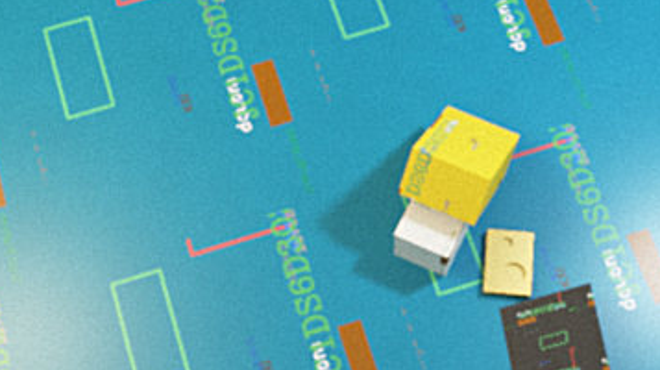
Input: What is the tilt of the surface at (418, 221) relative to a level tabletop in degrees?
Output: 0
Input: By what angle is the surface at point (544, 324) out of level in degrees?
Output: 26
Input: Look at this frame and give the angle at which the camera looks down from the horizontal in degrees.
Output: 67
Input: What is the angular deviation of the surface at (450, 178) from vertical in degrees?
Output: 41
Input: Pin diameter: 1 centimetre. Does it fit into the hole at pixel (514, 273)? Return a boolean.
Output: True
